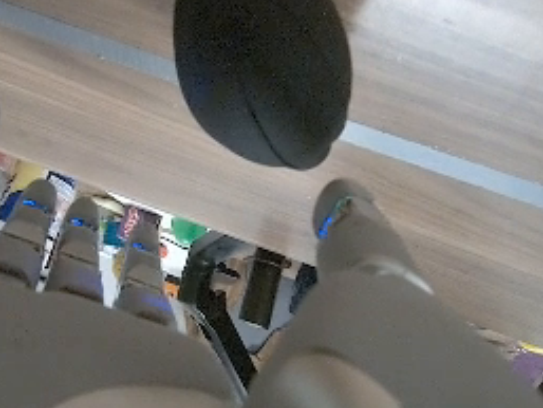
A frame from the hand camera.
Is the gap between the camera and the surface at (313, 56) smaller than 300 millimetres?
yes
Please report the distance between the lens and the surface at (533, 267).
approx. 336 millimetres
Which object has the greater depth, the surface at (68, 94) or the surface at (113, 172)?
the surface at (113, 172)
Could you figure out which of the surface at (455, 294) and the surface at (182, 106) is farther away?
the surface at (455, 294)
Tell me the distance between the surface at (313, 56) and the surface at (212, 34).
approx. 29 millimetres
